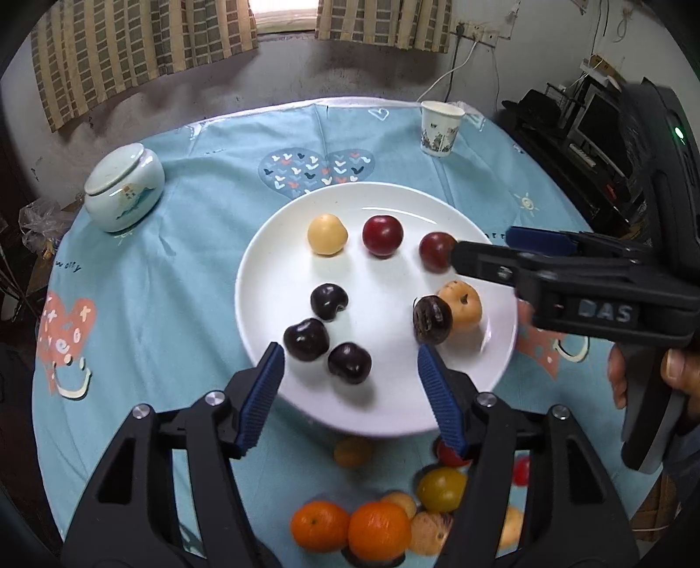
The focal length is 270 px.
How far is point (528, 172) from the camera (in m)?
0.382
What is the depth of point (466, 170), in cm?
37.6
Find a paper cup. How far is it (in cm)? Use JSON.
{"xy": [441, 119], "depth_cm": 33.8}
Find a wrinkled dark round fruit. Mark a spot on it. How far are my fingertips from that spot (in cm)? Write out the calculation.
Where the fingertips would meet: at (349, 347), depth ≈ 13.1 cm
Wrinkled dark round fruit: at (307, 342), depth ≈ 19.2 cm
Ahead = object depth - fingertip depth = 19.2 - 13.1 = 6.1 cm
Right of the fingertips ≈ -3.1 cm
Down from the fingertips ≈ 1.3 cm
Distance = √(ahead² + right² + down²) = √(6.1² + (-3.1)² + 1.3²) = 7.0 cm
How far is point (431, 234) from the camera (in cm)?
24.5
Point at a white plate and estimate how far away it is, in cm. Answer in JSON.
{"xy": [280, 271], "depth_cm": 24.6}
